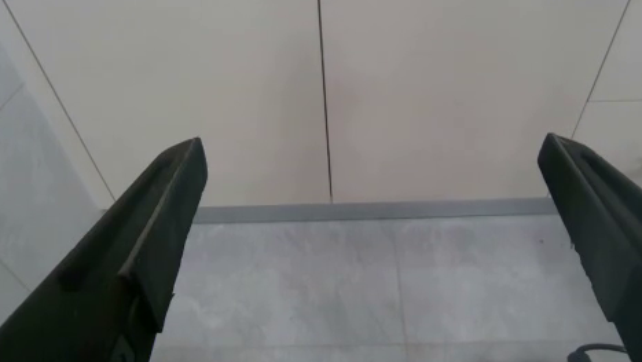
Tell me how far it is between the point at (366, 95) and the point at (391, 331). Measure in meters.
Somewhere around 0.442 meters.
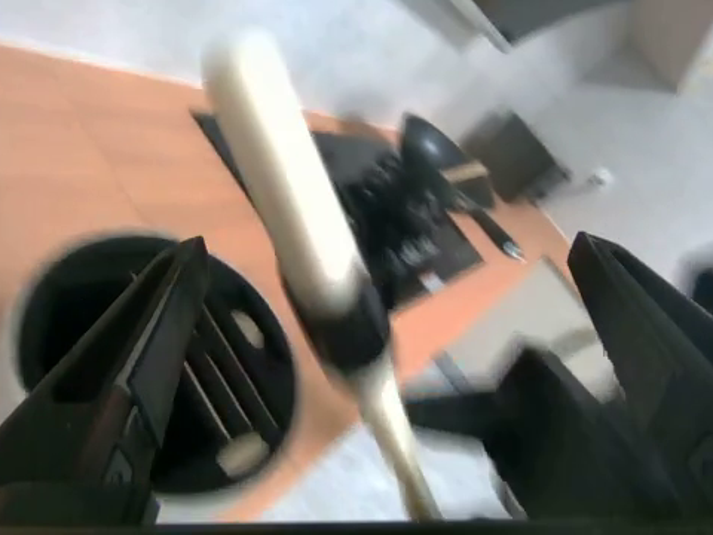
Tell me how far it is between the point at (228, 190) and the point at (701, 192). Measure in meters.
Somewhere around 1.372 meters.
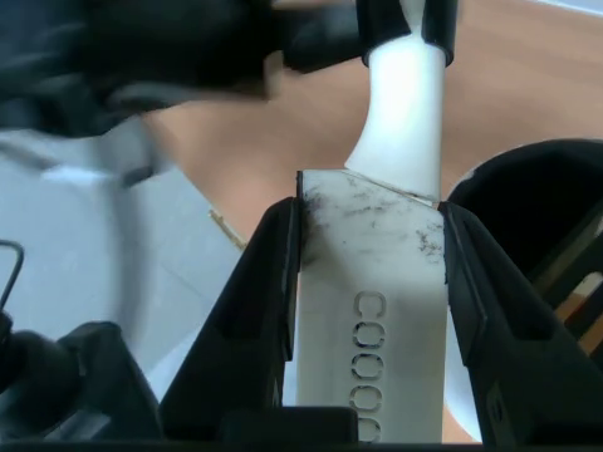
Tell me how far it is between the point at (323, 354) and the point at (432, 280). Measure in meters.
Somewhere around 0.040 meters.
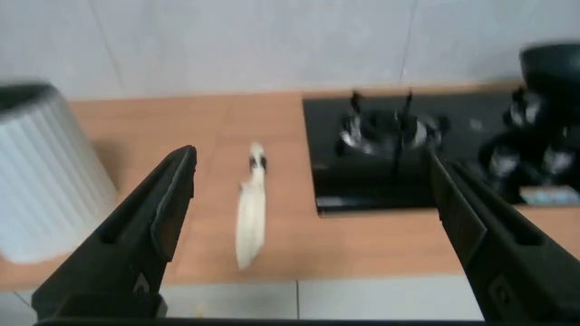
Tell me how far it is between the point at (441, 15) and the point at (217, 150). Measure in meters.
Somewhere around 0.692 meters.
